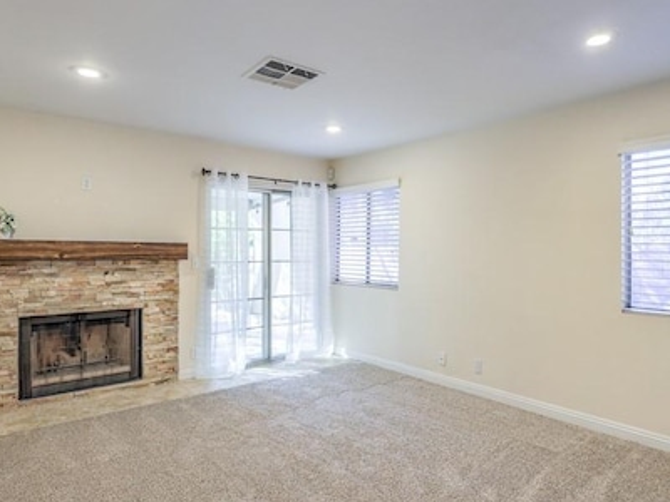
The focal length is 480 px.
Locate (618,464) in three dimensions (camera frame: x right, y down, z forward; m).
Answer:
(1.78, 1.34, 2.86)

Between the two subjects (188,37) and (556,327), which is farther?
(556,327)

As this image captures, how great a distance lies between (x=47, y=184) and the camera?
432 cm

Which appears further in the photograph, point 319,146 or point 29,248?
point 319,146

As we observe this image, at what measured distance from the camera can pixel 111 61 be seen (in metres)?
3.12

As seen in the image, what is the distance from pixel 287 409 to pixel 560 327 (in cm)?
231

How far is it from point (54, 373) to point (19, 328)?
53 cm

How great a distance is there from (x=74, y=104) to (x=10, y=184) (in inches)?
34.0

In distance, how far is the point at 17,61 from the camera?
3151 mm

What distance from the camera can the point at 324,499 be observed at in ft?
8.24

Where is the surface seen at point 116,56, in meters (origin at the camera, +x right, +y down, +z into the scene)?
(-1.30, -1.16, 3.04)

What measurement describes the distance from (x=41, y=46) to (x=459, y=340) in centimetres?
385

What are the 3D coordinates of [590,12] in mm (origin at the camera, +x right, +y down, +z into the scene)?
(1251, -1158, 2340)

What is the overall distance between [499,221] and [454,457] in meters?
2.09

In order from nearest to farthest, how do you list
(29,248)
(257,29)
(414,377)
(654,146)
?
1. (257,29)
2. (654,146)
3. (29,248)
4. (414,377)

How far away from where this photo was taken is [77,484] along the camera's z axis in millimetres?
2739

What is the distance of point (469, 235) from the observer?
444cm

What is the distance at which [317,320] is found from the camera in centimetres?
596

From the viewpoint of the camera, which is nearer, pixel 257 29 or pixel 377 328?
pixel 257 29

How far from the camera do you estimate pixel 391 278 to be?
535cm

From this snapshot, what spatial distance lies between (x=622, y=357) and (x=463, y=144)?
90.7 inches

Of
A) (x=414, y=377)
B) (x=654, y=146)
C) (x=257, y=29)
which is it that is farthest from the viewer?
(x=414, y=377)

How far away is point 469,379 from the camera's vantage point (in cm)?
439
